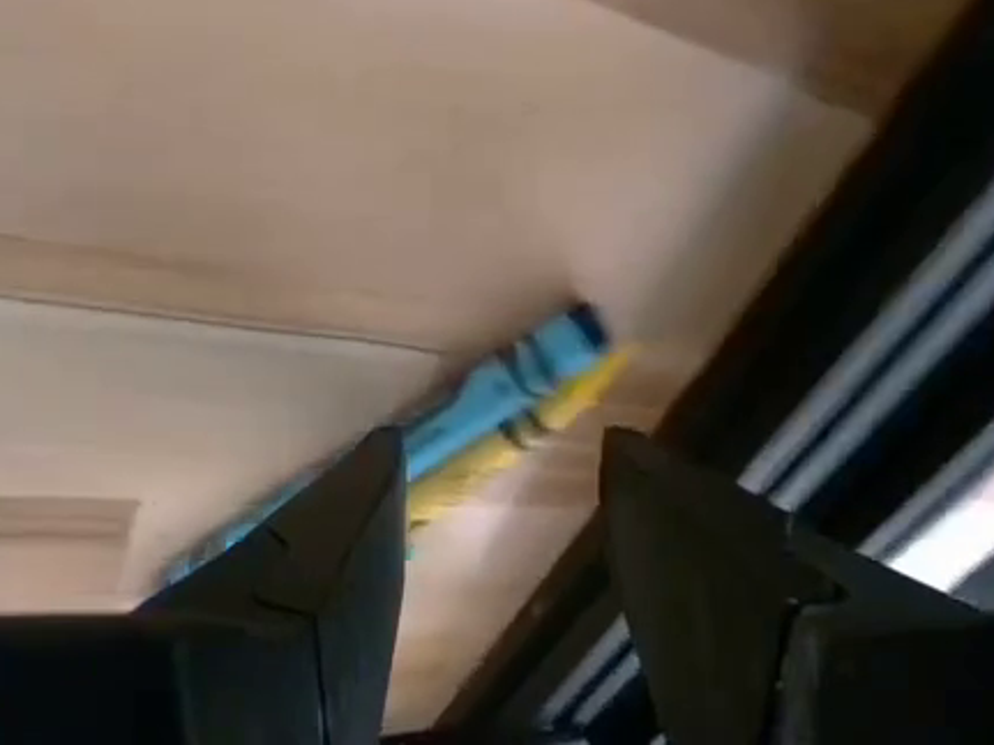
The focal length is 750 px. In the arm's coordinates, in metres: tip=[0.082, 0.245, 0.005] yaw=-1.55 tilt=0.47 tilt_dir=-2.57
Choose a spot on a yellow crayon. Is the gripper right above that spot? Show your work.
Yellow crayon: at (487, 460)
Where the gripper would land: (497, 410)
Gap right in the image ≈ -0.002 m
Gap up in the image ≈ -0.011 m
Image right, in the arm's axes = (cos(yaw), sin(yaw)) = (cos(-1.55), sin(-1.55)) = (0.021, -1.000)
Image up, in the arm's axes = (-sin(yaw), cos(yaw)) = (1.000, 0.021)
Move = gap right × image right + gap up × image up = -0.002 × (0.021, -1.000) + (-0.011) × (1.000, 0.021) = (-0.011, 0.002) m
New position = tip + move = (0.082, 0.245) + (-0.011, 0.002) = (0.071, 0.247) m
Distance to move = √((-0.011)² + 0.002²) = 0.011 m
Lined up (within 0.02 m)? 0.011 < 0.02, so yes
